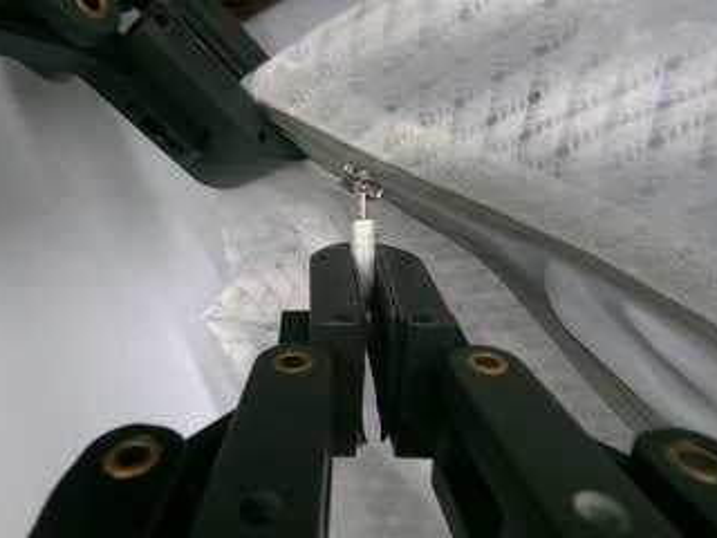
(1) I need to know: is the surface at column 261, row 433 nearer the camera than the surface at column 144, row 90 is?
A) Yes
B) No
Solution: A
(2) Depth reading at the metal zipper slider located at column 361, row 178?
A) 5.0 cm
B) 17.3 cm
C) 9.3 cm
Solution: C
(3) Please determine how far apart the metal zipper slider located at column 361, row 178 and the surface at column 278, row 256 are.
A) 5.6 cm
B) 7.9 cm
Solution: A
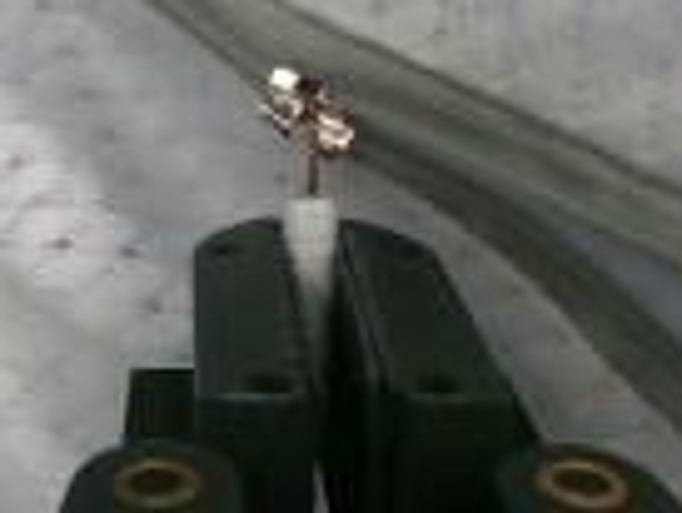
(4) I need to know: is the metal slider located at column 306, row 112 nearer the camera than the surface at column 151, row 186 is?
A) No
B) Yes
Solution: B
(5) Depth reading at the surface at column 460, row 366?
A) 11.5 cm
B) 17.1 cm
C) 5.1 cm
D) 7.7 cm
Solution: D
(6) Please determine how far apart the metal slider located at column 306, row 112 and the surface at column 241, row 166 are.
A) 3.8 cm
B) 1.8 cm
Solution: B
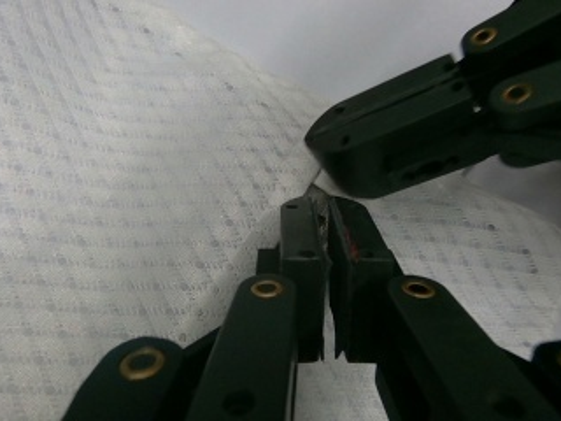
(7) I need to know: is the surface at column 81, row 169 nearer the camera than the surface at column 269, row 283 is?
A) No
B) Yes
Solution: A
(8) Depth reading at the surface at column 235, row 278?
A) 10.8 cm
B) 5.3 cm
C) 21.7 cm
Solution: A
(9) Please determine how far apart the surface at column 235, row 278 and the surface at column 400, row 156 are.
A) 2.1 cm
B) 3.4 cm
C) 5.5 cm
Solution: C
